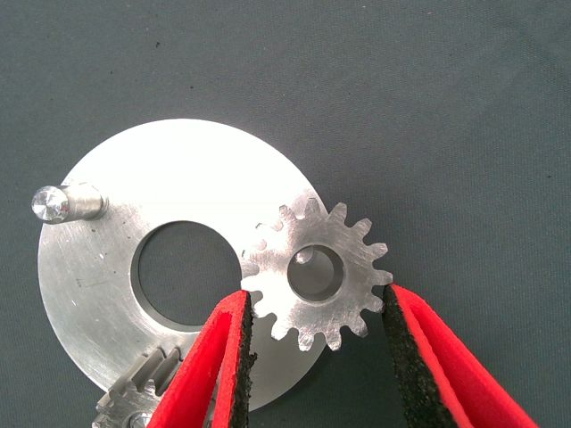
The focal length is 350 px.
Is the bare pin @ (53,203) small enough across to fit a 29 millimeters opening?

yes

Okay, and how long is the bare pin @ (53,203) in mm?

roughly 30 millimeters

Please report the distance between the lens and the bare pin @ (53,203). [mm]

roughly 122 millimeters

